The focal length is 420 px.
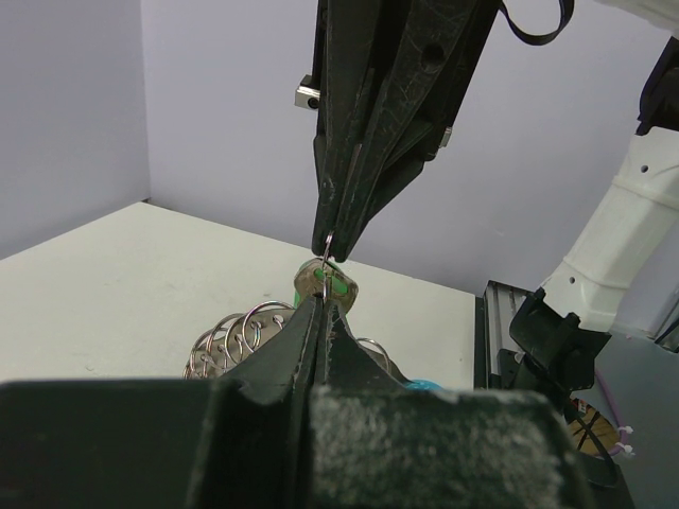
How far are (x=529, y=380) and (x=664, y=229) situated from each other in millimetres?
205

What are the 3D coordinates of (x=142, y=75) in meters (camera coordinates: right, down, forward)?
(-0.379, -0.357, 0.804)

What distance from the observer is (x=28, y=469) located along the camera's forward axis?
1.18 inches

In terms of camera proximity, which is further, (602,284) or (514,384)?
(514,384)

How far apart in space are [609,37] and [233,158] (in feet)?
2.135

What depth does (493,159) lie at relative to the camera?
2.273 ft

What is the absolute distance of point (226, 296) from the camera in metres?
0.625

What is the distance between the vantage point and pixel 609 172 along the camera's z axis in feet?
2.139

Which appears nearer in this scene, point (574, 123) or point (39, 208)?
point (574, 123)

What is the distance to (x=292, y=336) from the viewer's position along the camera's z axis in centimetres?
10.4

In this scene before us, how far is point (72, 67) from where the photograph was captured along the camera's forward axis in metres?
0.661

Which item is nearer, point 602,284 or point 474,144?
point 602,284

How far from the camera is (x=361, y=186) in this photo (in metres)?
0.155

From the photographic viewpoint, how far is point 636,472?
0.453 m

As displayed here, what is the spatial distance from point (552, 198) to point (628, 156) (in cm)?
31.3

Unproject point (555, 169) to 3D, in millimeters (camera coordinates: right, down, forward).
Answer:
(354, -146, 672)

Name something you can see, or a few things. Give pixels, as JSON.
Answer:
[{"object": "green key", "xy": [333, 284]}]

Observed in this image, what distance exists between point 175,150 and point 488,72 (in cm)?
61.4
